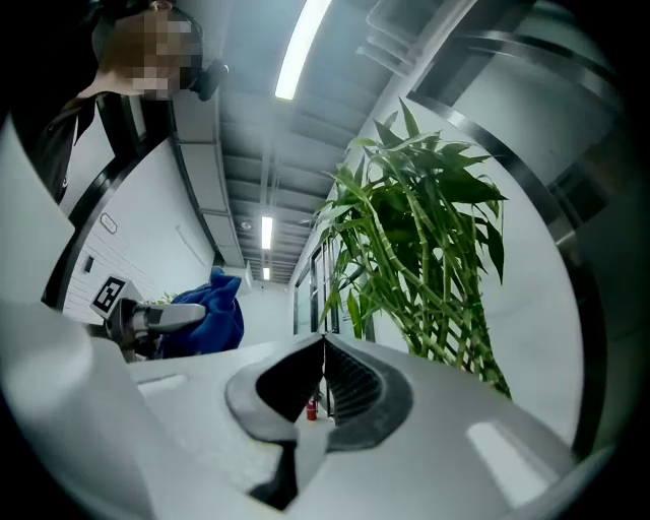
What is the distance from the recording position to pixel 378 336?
1.004m

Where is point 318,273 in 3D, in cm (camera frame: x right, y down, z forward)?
(-13.5, 27.7, 280.6)

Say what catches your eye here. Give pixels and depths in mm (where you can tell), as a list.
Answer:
- plant [420,254]
- cloth [208,315]: 156 mm

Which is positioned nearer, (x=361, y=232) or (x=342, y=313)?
(x=361, y=232)

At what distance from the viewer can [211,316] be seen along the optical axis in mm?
155

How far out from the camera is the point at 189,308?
14.6cm

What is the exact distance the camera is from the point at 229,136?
1.562m

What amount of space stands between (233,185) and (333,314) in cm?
267.6

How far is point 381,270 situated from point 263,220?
2.802 metres

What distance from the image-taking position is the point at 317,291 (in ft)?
8.846

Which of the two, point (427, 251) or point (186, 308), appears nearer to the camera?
point (186, 308)

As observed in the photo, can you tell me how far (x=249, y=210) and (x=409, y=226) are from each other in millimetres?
3187

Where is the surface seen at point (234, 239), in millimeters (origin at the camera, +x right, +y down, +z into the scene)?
(-2068, -443, 3149)

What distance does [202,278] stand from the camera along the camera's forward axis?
10.971 ft

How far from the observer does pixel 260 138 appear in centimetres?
167.8

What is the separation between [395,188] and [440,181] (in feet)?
0.416

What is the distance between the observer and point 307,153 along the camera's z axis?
1.964 meters
